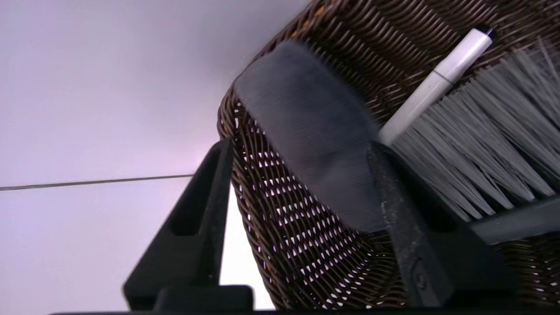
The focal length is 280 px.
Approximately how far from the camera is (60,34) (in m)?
0.145

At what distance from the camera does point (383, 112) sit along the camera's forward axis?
9.39 inches

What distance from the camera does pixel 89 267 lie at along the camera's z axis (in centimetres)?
32.3

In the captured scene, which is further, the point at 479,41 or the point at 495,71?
the point at 479,41

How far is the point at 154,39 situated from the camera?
0.545 ft

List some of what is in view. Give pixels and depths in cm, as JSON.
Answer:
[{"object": "white marker", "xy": [442, 74], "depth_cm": 19.5}, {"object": "grey-bristled brush", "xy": [481, 144], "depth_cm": 12.7}]

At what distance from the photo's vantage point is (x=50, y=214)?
12.39 inches

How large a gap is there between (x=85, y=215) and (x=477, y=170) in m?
0.392

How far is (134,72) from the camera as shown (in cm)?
18.8

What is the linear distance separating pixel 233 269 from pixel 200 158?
0.163 meters

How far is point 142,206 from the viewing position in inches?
15.27

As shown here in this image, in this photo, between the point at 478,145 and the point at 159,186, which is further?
the point at 159,186

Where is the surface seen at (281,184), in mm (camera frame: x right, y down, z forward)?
(1, 21, 230)

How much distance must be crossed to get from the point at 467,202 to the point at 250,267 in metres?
0.295

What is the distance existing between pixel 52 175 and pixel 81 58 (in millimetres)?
205

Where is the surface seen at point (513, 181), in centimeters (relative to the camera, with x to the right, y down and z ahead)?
(10.2, 1.0, 12.2)

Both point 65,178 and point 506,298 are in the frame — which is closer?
point 506,298

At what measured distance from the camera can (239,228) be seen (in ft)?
1.280
